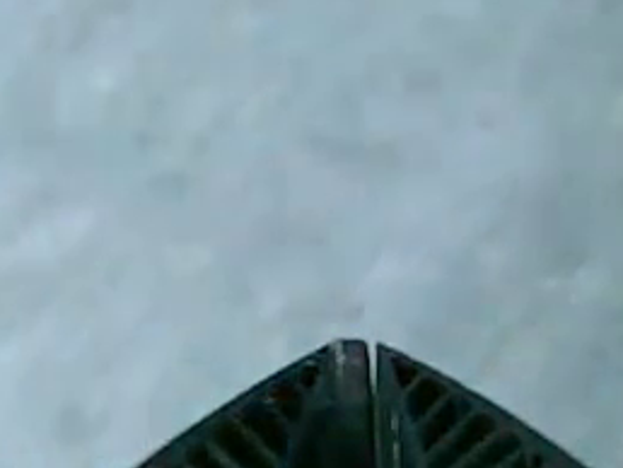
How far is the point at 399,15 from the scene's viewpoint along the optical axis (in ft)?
0.944

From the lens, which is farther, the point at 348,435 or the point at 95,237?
the point at 95,237

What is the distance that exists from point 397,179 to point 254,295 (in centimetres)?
4.8

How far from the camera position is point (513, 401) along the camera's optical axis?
289 millimetres

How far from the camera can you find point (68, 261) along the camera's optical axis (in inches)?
11.65

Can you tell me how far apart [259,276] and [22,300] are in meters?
0.062

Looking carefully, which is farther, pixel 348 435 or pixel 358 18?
pixel 358 18

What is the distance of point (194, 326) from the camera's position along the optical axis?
294mm

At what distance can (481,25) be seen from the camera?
28.6cm

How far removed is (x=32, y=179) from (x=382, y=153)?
0.092 m

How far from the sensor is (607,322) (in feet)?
0.938

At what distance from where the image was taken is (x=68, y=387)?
0.975ft

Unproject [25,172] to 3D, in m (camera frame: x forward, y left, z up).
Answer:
(0.297, 0.075, 0.016)

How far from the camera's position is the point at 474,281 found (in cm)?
28.8

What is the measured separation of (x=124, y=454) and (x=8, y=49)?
4.35 inches

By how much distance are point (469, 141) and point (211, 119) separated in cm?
6.8

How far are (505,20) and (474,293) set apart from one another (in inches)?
2.86

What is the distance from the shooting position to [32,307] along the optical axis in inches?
11.70

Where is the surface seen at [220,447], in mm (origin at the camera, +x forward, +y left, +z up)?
(113, 9, -22)

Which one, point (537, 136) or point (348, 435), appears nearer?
point (348, 435)

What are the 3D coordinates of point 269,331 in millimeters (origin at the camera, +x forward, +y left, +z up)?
(292, 11, -26)
